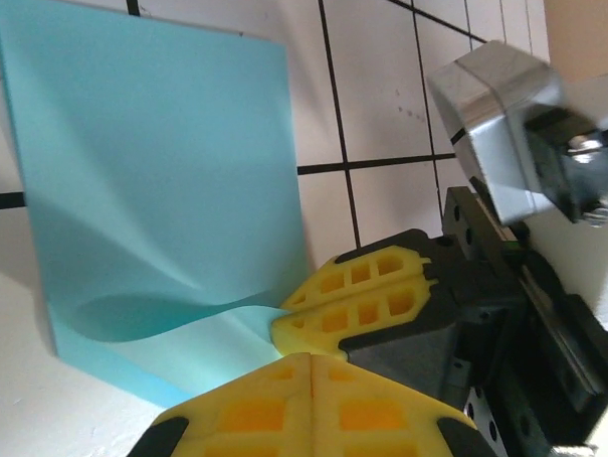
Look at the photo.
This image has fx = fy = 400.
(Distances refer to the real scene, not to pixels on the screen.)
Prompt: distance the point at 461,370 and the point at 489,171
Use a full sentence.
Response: The 3D distance between the point at 461,370 and the point at 489,171 comes to 7 centimetres.

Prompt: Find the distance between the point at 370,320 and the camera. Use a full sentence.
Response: The distance between the camera and the point at 370,320 comes out to 14 centimetres.

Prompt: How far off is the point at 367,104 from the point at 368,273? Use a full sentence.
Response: The Euclidean distance from the point at 368,273 to the point at 367,104 measures 11 centimetres.

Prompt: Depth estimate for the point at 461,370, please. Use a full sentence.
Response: In this image, the depth of the point at 461,370 is roughly 13 centimetres.

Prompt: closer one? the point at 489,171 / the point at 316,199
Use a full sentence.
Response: Comparing the point at 489,171 with the point at 316,199, the nearer to the camera is the point at 489,171.

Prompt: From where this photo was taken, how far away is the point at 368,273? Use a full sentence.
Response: The point at 368,273 appears at a camera distance of 16 centimetres.

